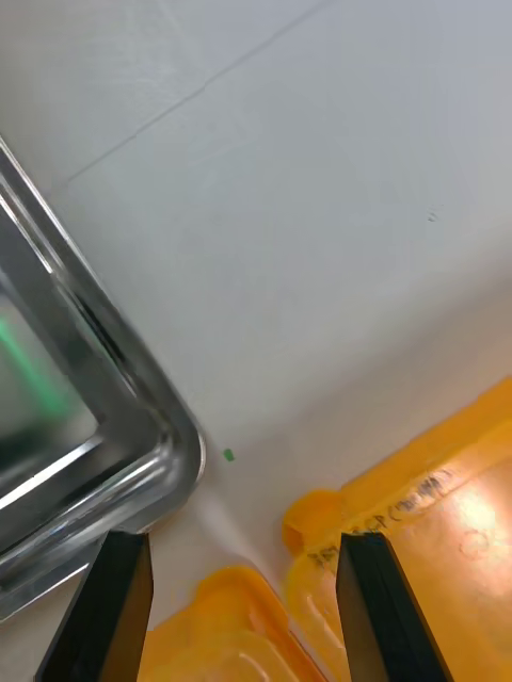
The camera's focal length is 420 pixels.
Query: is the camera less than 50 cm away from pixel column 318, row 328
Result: yes
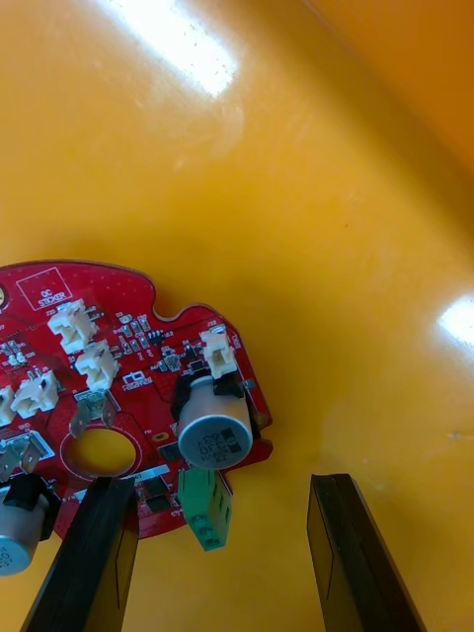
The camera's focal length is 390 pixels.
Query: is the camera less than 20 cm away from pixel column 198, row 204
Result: yes
